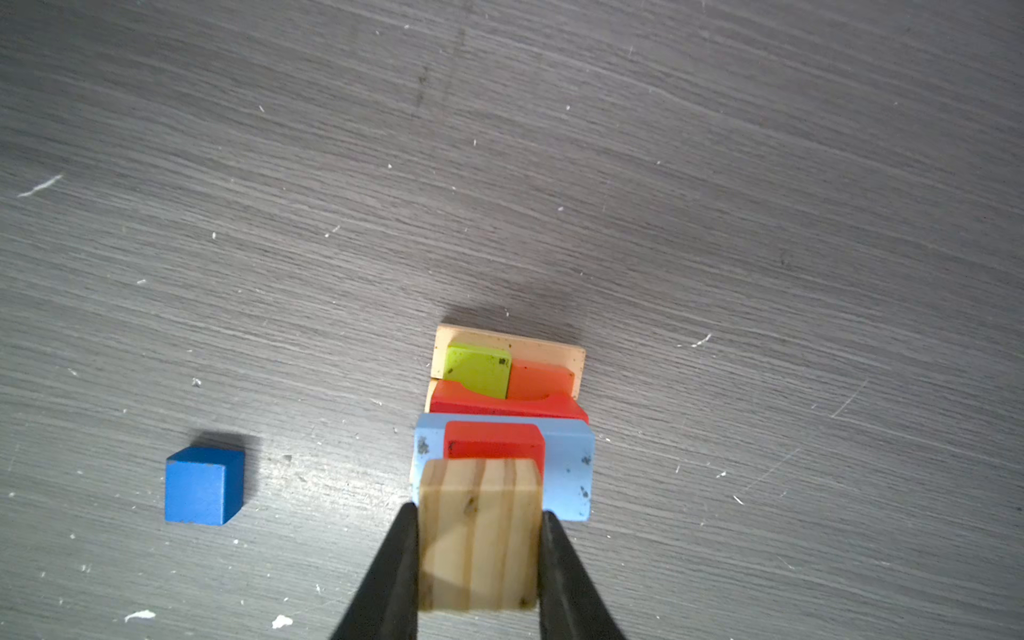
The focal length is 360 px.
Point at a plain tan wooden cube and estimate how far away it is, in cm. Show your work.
Pixel: (477, 554)
Opposite edges: (419, 535), (540, 535)
Apparent span = 540 − 419 = 121 px
Real span ≈ 2.7 cm
Depth = focal length × real span ÷ apparent span = 360 × 2.7 ÷ 121 = 8.0 cm
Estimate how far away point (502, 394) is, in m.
0.162
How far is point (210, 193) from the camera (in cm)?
17.9
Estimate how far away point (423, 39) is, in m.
0.175
